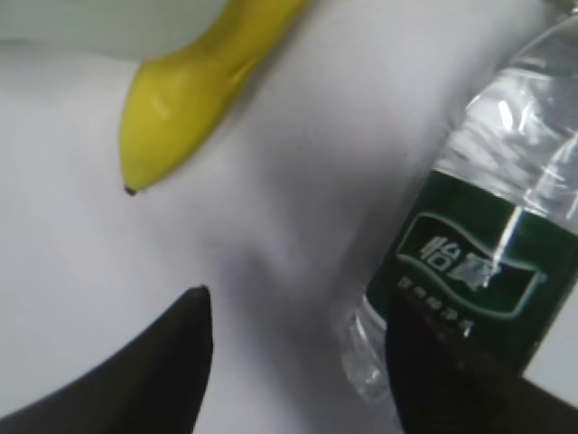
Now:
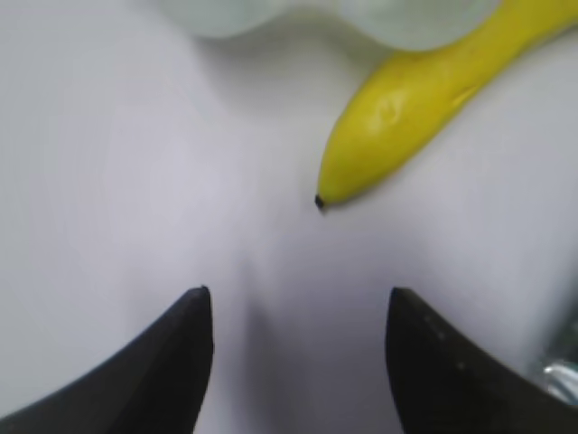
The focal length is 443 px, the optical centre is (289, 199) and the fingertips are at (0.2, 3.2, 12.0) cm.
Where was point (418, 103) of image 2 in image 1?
[190, 92]
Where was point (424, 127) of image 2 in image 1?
[208, 109]
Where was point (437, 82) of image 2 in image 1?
[203, 70]
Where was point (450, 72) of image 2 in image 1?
[215, 57]
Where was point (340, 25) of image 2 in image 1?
out of view
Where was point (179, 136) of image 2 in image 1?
out of view
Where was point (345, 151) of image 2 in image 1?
[132, 150]
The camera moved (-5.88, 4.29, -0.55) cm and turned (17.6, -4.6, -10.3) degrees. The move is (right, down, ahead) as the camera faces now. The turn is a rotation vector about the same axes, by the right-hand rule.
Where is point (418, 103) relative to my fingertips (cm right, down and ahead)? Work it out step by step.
Same point in image 1: (190, 92)
Lens distortion: small
Without the rotation = (190, 92) rotated by (-17.6, 4.6, 10.3) degrees = (237, 218)
Parallax in x = 237 - 418 = -181 px
Pixels from centre = 237 - 289 = -52 px
Depth = (focal length × move right - pixels from centre × move ahead) / parallax = (443 × (-5.88) - (-52) × (-0.55)) / (-181) = (-2604.84 - 28.6) / (-181) = -2633.44 / (-181) = 14.5 cm
Right of the camera = (x - centre x) × depth / focal length = (418 - 289) × 14.5 / 443 = 4.2 cm
Down from the camera = (y - centre y) × depth / focal length = (103 - 199) × 14.5 / 443 = -3.1 cm
Offset = (right, down, depth) - fingertips = (4.2, -3.1, 14.5) - (0.2, 3.2, 12.0) = (4.0, -6.3, 2.5) cm
Would closing now pinch that exact spot? no
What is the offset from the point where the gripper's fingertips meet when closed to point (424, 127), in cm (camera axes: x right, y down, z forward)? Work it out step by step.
Same point in image 1: (208, 109)
Lens distortion: small
Without the rotation = (208, 109) rotated by (-17.6, 4.6, 10.3) degrees = (250, 237)
Parallax in x = 250 - 424 = -174 px
Pixels from centre = 250 - 289 = -39 px
Depth = (focal length × move right - pixels from centre × move ahead) / parallax = (443 × (-5.88) - (-39) × (-0.55)) / (-174) = (-2604.84 - 21.45) / (-174) = -2626.29 / (-174) = 15.1 cm
Right of the camera = (x - centre x) × depth / focal length = (424 - 289) × 15.1 / 443 = 4.6 cm
Down from the camera = (y - centre y) × depth / focal length = (127 - 199) × 15.1 / 443 = -2.5 cm
Offset = (right, down, depth) - fingertips = (4.6, -2.5, 15.1) - (0.2, 3.2, 12.0) = (4.4, -5.7, 3.1) cm
Would closing now pinch that exact spot? no
